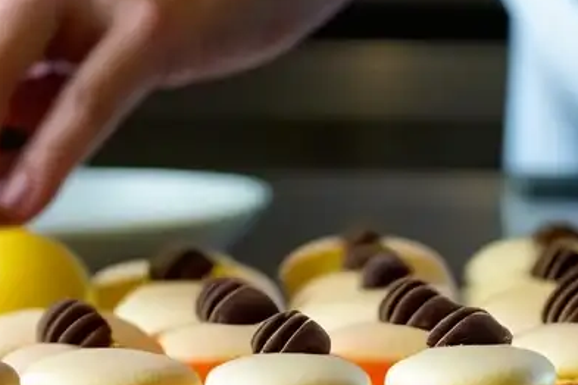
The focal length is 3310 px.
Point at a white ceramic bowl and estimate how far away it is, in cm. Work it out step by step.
Pixel: (150, 212)
Edges: (33, 224), (271, 197)
Apparent span = √((271 − 33)² + (224 − 197)²) = 240 px
True span ≈ 10.0 cm
Distance = focal length × true span / apparent span = 3310 × 10.0 / 240 = 137.9 cm
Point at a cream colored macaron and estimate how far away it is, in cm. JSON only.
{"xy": [28, 334], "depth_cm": 89.7}
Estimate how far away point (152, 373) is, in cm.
79.2
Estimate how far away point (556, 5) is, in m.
1.835
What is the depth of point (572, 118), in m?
1.897
